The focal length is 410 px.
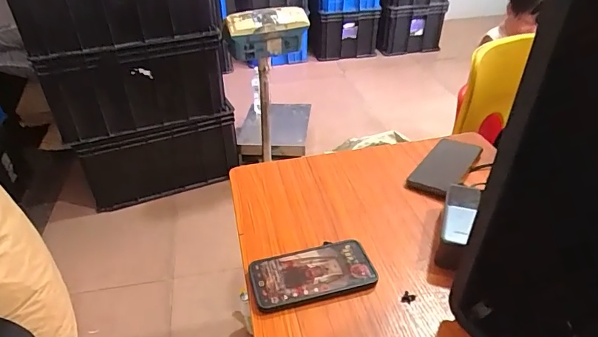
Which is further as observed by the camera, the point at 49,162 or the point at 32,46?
the point at 49,162

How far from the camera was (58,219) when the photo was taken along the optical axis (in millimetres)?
1632

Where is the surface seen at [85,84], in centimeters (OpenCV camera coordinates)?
(-71.8, -28.1, 137.6)

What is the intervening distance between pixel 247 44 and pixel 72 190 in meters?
1.230

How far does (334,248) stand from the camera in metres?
0.581

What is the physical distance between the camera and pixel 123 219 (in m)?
1.618

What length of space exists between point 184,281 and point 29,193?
111.9cm

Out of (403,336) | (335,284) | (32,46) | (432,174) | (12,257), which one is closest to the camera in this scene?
(403,336)

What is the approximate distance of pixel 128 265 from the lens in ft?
4.672

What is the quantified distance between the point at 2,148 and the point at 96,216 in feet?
2.298

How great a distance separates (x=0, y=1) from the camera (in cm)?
148.1

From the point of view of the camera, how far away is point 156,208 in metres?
1.611

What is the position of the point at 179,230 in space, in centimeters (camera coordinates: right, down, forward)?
(-44.8, 23.1, 151.7)

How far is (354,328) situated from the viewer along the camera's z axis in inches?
19.29

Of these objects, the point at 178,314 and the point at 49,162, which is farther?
the point at 49,162

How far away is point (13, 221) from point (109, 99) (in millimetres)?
560

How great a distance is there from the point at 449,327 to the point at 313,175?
340mm

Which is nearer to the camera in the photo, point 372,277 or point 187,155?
point 372,277

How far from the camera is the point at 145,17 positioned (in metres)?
1.420

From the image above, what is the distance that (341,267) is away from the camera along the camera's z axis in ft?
1.825

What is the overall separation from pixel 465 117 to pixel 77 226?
146.1 centimetres

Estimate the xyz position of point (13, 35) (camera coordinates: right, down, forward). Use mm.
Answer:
(-1094, -510, 1571)

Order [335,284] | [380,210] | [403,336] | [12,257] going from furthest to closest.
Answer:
[12,257], [380,210], [335,284], [403,336]
